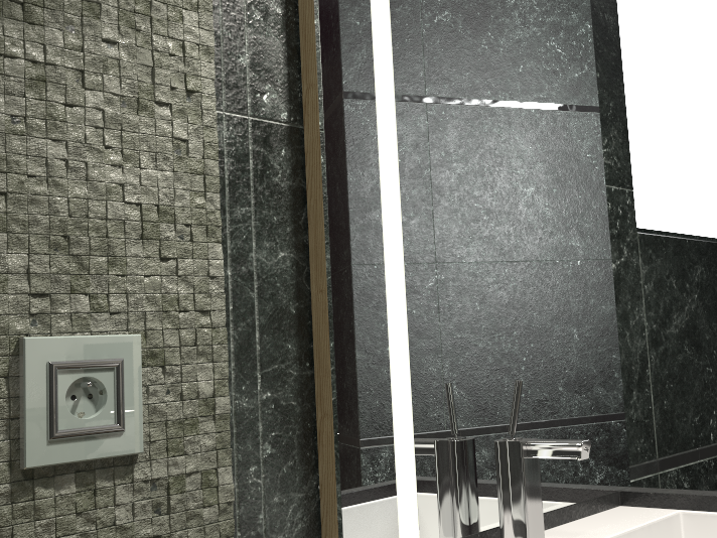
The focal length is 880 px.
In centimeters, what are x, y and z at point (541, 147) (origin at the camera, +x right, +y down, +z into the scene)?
(32, -21, 150)

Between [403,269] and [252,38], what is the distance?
37 cm

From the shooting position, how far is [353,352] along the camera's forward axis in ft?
3.83

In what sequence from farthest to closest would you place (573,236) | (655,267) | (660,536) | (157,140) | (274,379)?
(655,267) > (573,236) > (660,536) > (274,379) > (157,140)

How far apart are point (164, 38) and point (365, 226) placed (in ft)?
1.12

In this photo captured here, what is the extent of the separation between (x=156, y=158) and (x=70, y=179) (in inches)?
4.1

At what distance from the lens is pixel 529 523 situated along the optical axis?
4.02 feet

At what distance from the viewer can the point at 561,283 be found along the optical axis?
149 cm

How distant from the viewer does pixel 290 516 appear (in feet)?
3.71

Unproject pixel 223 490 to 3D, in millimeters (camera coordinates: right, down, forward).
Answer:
(-155, 258, 1070)

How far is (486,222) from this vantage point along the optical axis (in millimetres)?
1377

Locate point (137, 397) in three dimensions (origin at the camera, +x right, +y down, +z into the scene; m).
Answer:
(-0.24, 0.14, 1.00)

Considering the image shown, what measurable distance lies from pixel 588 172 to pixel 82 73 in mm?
919

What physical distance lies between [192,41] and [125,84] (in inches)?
4.4

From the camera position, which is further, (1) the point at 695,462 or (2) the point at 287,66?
(1) the point at 695,462

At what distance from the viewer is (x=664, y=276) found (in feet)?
5.98

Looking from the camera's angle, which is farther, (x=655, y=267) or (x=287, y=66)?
(x=655, y=267)

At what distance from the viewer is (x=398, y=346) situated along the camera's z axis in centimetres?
122

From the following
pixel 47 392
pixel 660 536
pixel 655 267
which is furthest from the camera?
pixel 655 267

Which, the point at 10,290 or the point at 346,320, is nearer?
the point at 10,290

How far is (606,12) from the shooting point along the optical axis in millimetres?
1787

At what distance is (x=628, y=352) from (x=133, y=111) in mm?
1071

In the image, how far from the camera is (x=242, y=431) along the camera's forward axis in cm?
110
